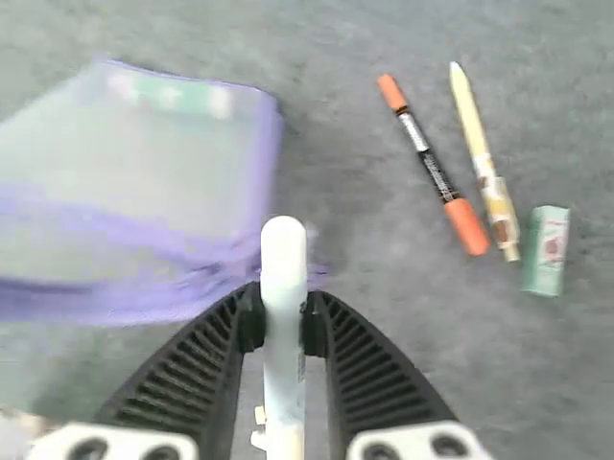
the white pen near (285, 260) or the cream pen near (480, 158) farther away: The cream pen.
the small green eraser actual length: 6 centimeters.
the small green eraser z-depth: 29 centimeters.
